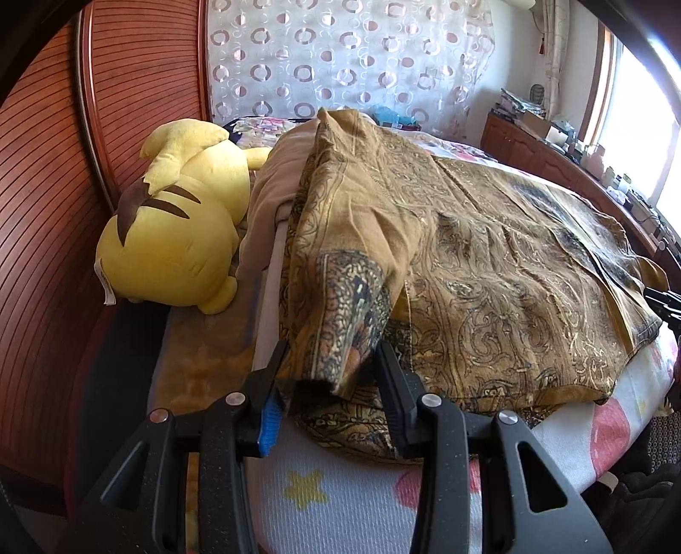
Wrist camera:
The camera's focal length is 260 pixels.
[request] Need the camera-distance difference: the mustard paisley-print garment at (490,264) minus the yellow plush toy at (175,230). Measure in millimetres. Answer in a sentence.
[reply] That's about -133 millimeters.
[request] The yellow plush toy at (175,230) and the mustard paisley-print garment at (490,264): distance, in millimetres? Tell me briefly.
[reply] About 373 millimeters.
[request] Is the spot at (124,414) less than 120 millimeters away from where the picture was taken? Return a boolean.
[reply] false
